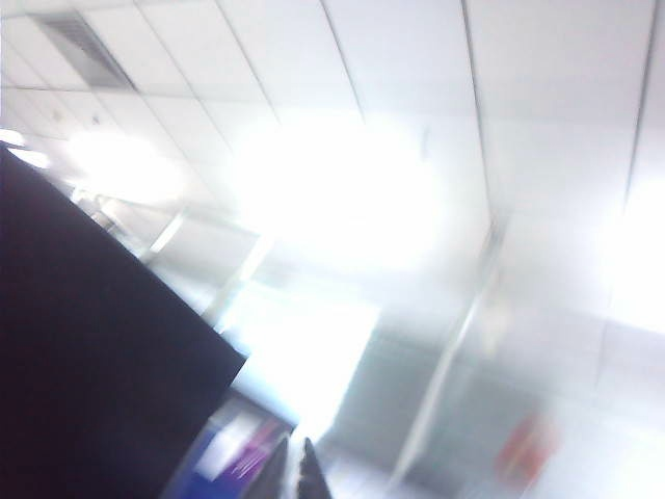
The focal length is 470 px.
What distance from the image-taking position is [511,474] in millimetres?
1725
